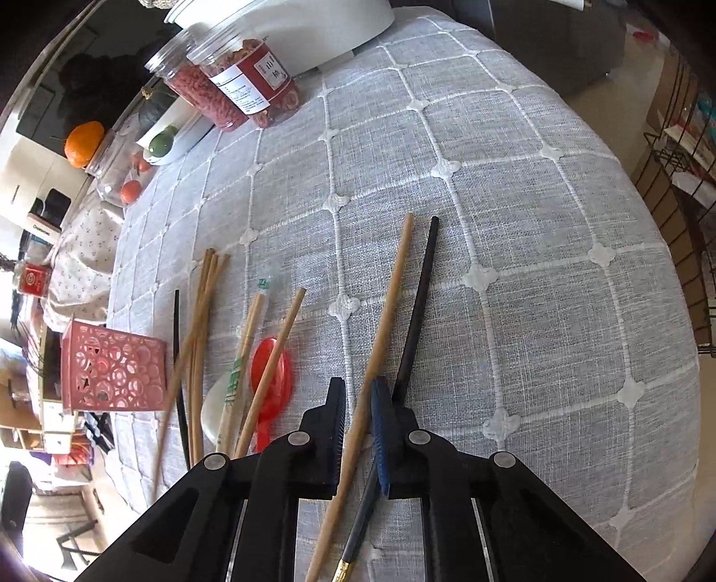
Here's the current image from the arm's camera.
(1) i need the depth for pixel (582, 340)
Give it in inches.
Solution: approx. 3.8 in
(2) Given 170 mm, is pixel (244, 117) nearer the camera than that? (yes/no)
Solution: no
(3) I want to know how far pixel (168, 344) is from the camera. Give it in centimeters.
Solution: approx. 20.5 cm
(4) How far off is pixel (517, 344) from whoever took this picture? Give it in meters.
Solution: approx. 0.110 m
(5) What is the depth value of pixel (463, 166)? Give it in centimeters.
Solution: approx. 13.5 cm
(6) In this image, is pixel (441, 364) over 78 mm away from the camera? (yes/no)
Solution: yes
